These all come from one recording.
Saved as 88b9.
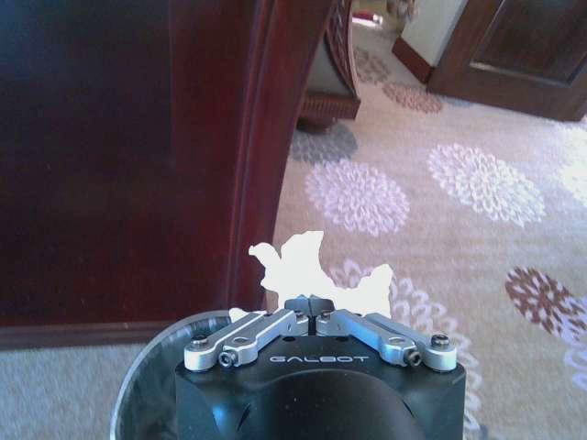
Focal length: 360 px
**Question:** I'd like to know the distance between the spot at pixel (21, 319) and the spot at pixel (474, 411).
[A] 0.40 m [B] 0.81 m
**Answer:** [B]

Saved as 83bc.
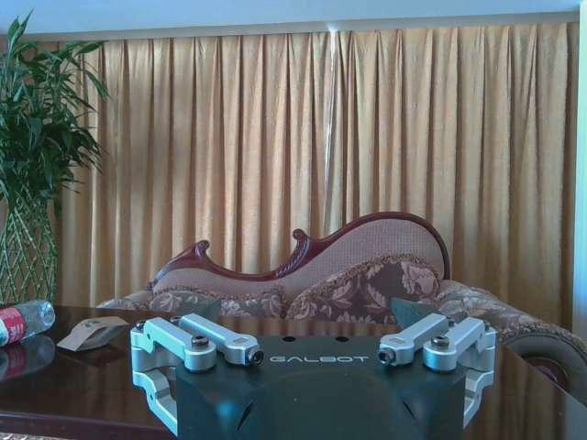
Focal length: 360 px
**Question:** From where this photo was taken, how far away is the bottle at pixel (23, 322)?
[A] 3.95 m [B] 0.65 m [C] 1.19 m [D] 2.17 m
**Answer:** [B]

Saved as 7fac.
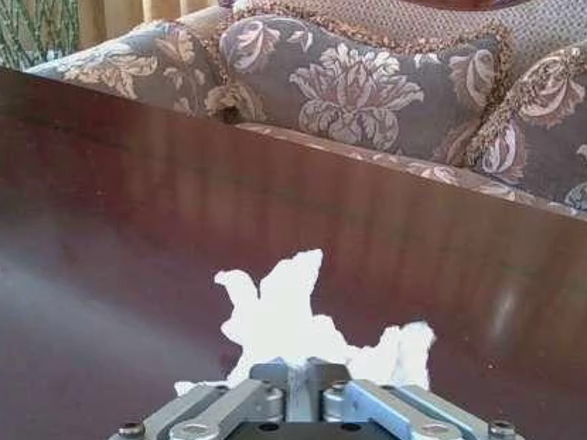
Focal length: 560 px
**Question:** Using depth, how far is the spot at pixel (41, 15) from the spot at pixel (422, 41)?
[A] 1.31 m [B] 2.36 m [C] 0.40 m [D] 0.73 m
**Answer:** [A]

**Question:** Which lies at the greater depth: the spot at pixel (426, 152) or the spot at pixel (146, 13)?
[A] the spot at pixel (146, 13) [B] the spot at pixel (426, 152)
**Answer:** [A]

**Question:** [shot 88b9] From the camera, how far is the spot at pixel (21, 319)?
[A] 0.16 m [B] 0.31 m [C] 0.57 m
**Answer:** [C]

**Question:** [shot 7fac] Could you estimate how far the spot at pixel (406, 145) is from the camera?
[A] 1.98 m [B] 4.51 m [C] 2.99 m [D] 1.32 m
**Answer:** [D]

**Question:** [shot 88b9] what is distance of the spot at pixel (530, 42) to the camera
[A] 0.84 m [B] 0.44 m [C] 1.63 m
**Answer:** [C]

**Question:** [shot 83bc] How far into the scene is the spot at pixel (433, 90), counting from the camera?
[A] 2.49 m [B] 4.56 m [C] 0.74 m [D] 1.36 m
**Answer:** [A]

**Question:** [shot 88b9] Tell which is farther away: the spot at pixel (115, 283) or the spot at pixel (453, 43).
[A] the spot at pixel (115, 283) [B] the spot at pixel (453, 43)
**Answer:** [B]

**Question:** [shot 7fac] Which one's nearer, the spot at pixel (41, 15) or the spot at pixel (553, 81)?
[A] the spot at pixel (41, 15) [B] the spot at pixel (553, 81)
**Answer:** [B]

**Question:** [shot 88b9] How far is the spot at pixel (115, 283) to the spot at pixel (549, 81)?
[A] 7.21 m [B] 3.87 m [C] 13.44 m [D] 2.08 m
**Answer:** [D]

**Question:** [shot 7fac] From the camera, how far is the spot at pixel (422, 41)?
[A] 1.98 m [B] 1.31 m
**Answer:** [B]

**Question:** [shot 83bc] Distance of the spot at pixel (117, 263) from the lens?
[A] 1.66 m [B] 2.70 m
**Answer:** [B]

